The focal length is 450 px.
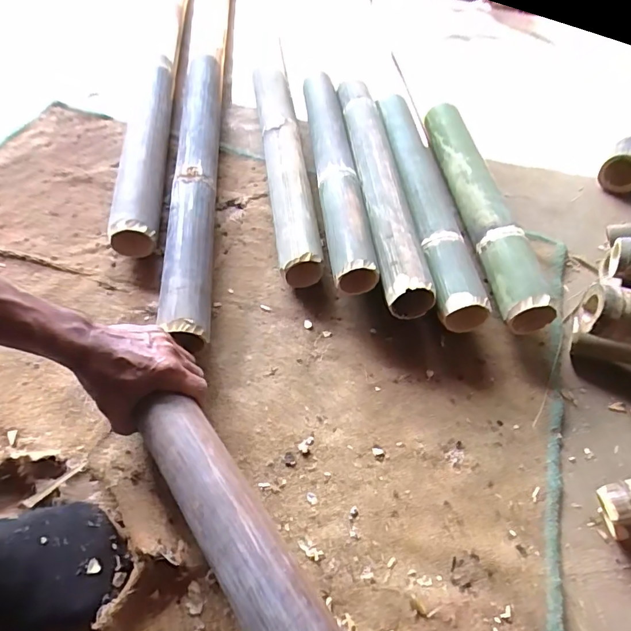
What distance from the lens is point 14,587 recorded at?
38.7 cm

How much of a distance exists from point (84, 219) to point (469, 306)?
23.10 inches

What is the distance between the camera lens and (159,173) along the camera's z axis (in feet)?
2.336

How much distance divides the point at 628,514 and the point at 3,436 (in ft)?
2.223

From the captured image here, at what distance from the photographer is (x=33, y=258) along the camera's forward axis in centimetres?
64.2

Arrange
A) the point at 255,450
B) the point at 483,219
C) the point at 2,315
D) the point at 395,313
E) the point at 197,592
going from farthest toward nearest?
the point at 483,219, the point at 395,313, the point at 255,450, the point at 197,592, the point at 2,315

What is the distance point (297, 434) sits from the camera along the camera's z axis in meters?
0.533

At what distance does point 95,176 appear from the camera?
0.737 meters

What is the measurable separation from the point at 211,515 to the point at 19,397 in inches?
11.81

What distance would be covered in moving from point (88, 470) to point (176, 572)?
15.2cm

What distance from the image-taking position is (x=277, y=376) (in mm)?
577

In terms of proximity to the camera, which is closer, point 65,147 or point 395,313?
point 395,313

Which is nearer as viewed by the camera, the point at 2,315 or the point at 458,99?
the point at 2,315

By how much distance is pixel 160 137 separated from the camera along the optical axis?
0.742 meters

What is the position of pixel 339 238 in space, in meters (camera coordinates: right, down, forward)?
(0.032, -0.102, 0.591)

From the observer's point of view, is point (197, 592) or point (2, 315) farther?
point (197, 592)

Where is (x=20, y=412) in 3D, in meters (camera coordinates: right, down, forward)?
(-0.343, 0.113, 0.524)

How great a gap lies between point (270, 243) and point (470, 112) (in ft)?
2.623

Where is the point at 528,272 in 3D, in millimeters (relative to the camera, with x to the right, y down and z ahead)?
(272, -55, 576)

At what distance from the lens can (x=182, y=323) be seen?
0.529 m

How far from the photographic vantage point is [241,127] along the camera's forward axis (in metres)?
0.840

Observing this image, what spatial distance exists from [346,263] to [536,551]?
0.382m

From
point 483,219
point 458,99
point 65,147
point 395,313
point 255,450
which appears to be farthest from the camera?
point 458,99
